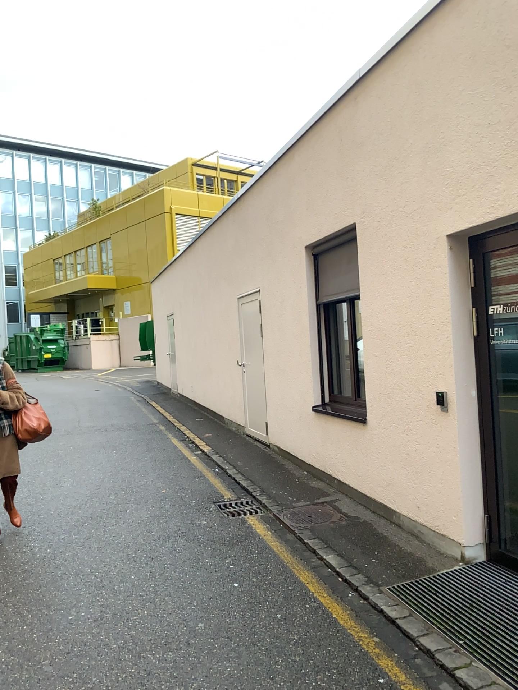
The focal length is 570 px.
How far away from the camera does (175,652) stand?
2926 millimetres

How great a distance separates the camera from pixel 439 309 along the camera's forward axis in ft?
12.7

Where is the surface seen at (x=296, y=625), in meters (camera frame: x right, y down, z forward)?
(0.22, 1.60, 3.19)

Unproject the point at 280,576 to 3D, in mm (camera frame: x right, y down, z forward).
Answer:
(149, 1572, 3771)

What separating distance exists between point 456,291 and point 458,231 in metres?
0.39

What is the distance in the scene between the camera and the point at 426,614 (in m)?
3.21

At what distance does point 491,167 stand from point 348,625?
2.71 meters

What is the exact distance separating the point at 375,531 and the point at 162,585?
1786 mm

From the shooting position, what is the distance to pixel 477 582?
11.6 ft

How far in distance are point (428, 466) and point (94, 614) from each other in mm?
2397

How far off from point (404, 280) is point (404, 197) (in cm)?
61

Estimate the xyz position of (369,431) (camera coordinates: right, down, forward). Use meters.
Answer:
(0.97, 0.81, 4.97)

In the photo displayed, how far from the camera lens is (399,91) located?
4.22m

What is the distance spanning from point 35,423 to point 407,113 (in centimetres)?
373

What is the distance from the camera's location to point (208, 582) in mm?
3707

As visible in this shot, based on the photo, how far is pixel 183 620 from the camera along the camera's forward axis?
10.7 feet

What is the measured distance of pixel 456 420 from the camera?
3832 millimetres

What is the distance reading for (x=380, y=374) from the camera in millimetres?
4715
